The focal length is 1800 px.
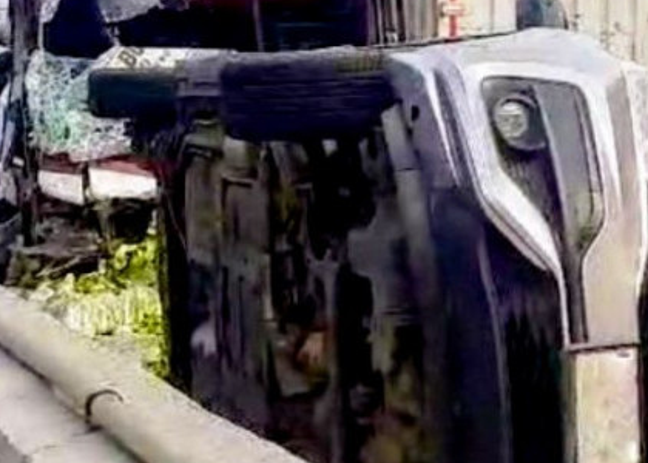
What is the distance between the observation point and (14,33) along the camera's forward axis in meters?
12.0

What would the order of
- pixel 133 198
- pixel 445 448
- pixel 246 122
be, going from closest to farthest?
pixel 445 448 → pixel 246 122 → pixel 133 198

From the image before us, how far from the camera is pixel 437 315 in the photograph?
3771mm

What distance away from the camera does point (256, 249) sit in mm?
4922

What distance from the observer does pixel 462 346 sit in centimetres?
371

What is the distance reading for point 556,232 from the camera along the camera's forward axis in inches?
144

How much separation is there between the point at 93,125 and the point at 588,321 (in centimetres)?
786

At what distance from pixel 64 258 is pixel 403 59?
7.40 m

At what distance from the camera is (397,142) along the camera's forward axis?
155 inches

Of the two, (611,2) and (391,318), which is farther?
(611,2)

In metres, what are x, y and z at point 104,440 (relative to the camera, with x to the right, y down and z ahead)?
(-0.32, 0.31, 2.65)

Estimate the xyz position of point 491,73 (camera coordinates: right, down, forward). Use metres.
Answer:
(0.36, -0.34, 3.82)

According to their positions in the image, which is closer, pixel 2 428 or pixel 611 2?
pixel 2 428

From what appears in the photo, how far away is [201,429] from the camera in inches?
99.1

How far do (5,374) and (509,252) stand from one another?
1046 millimetres

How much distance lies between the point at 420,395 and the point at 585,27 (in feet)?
28.6

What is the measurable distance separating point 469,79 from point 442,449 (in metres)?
0.78

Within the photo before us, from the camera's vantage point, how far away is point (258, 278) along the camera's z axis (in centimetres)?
489

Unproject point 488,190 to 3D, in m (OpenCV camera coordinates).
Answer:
(0.34, -0.08, 3.67)

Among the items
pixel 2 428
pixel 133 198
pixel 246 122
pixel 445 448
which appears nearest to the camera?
pixel 2 428

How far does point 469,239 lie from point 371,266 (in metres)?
0.39

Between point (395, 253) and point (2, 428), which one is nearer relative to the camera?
point (2, 428)

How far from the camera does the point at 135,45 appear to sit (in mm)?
11637
